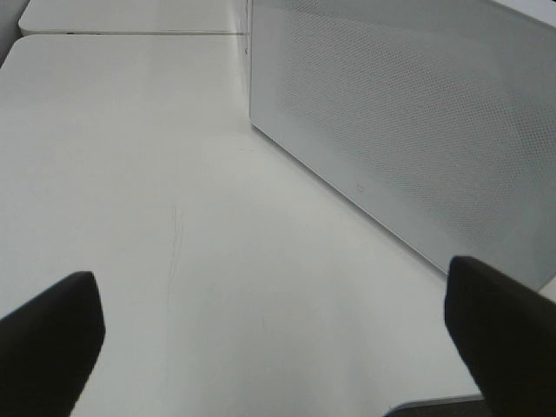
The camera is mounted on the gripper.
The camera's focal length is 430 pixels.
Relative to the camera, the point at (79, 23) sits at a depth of 69 centimetres.
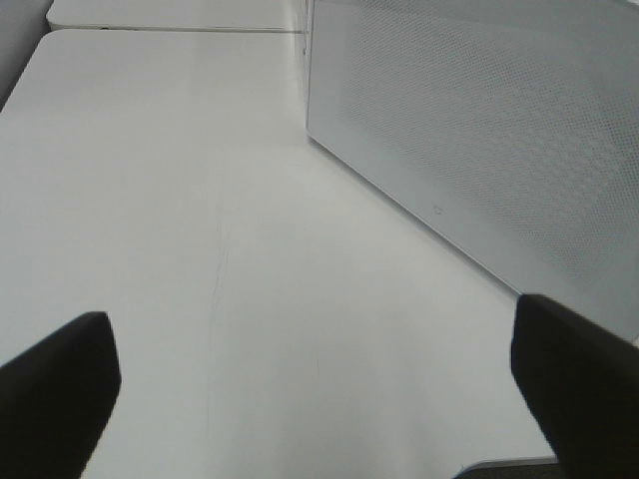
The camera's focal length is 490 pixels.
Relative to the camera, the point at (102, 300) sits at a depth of 42 centimetres.
